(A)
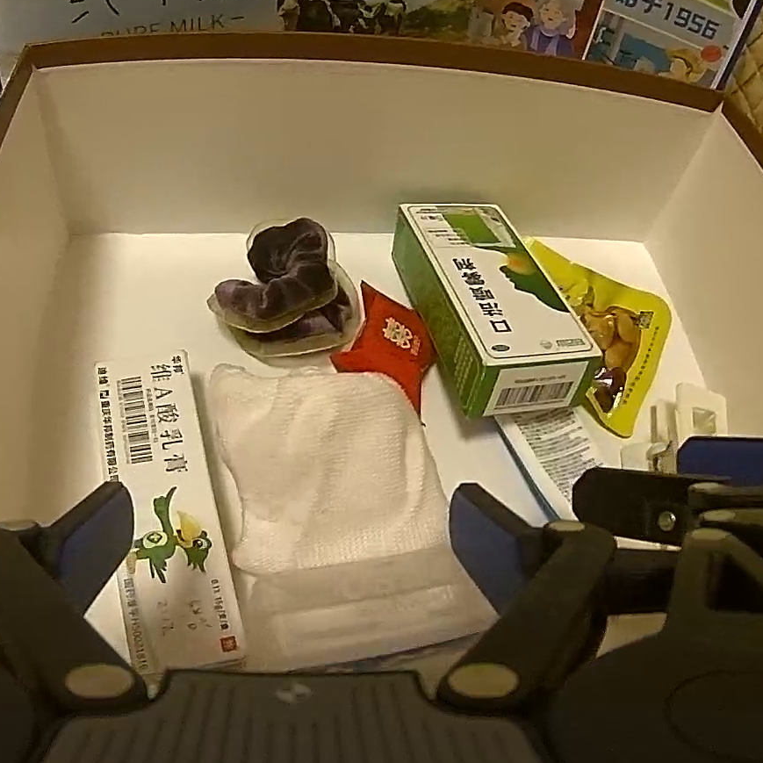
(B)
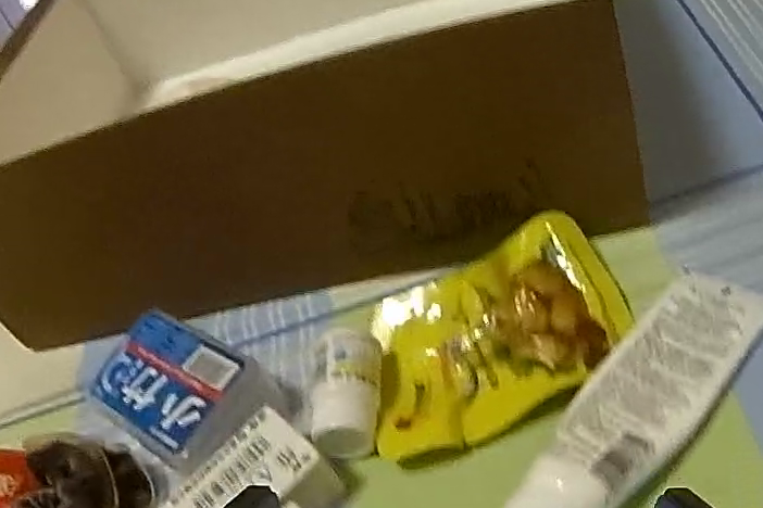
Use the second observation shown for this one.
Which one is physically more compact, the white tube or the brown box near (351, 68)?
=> white tube
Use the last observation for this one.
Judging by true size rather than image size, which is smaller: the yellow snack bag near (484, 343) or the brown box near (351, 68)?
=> yellow snack bag
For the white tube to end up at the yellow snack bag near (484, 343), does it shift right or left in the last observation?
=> left
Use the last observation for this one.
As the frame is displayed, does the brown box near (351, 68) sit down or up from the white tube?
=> up
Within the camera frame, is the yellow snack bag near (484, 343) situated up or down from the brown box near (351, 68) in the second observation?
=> down
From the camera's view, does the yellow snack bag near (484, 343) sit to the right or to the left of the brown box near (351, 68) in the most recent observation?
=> right
